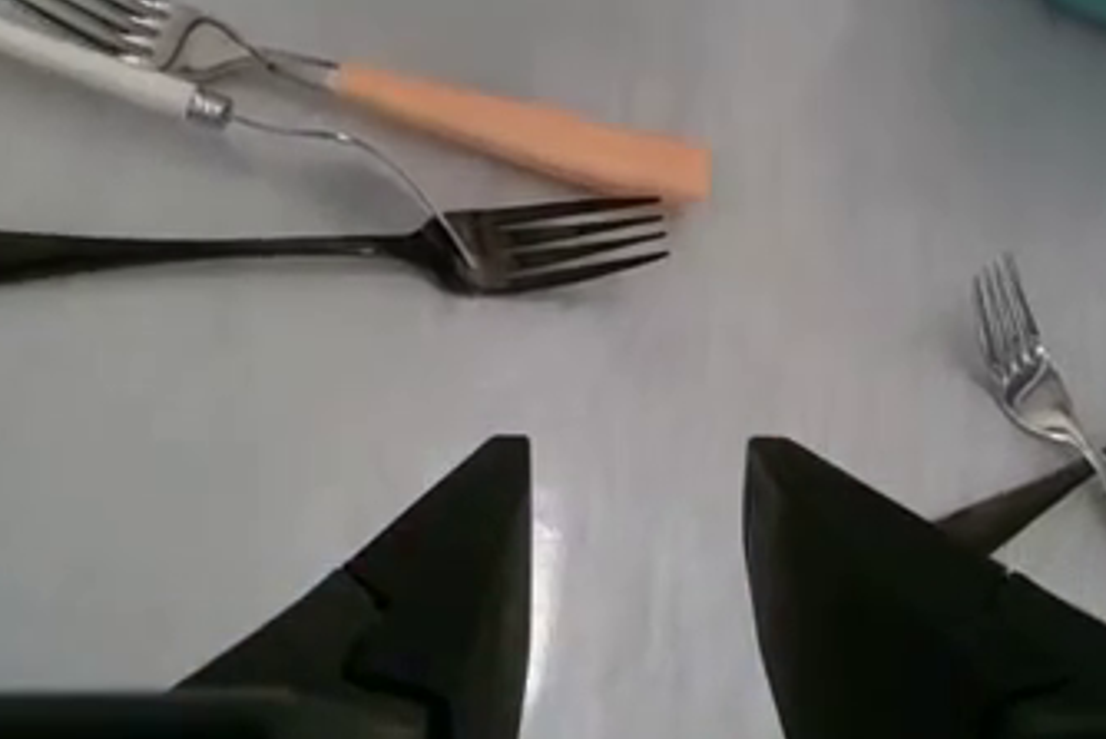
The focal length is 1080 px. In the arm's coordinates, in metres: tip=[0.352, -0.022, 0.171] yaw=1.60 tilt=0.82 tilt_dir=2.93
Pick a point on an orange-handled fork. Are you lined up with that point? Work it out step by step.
Orange-handled fork: at (153, 31)
Going straight down, the gripper lands at: (411, 664)
Gap right in the picture ≈ -0.081 m
Gap up in the picture ≈ 0.163 m
Picture right, in the arm's axes = (cos(yaw), sin(yaw)) = (cos(1.60), sin(1.60)) = (-0.029, 1.000)
Picture up, in the arm's axes = (-sin(yaw), cos(yaw)) = (-1.000, -0.029)
Move = gap right × picture right + gap up × picture up = -0.081 × (-0.029, 1.000) + 0.163 × (-1.000, -0.029) = (-0.161, -0.086) m
Goal = tip + move = (0.352, -0.022) + (-0.161, -0.086) = (0.191, -0.108) m
Distance to move = √((-0.161)² + (-0.086)²) = 0.183 m
Lined up (within 0.02 m)? 0.183 ≥ 0.02, so no
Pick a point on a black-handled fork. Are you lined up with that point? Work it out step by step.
Black-handled fork: at (567, 243)
Going straight down, the gripper lands at: (411, 664)
Gap right in the picture ≈ 0.037 m
Gap up in the picture ≈ 0.112 m
Picture right, in the arm's axes = (cos(yaw), sin(yaw)) = (cos(1.60), sin(1.60)) = (-0.029, 1.000)
Picture up, in the arm's axes = (-sin(yaw), cos(yaw)) = (-1.000, -0.029)
Move = gap right × picture right + gap up × picture up = 0.037 × (-0.029, 1.000) + 0.112 × (-1.000, -0.029) = (-0.113, 0.034) m
Goal = tip + move = (0.352, -0.022) + (-0.113, 0.034) = (0.239, 0.012) m
Distance to move = √((-0.113)² + 0.034²) = 0.118 m
Lined up (within 0.02 m)? 0.118 ≥ 0.02, so no
